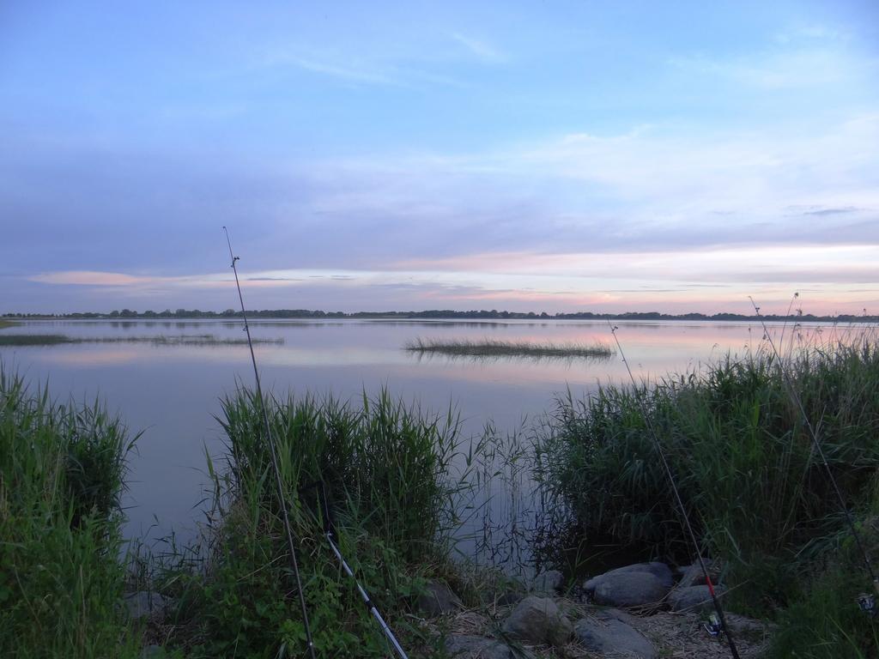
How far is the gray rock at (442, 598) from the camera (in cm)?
485.5
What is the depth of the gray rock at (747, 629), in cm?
423.8
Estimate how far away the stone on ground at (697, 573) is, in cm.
584.0
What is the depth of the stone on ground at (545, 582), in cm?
650.4
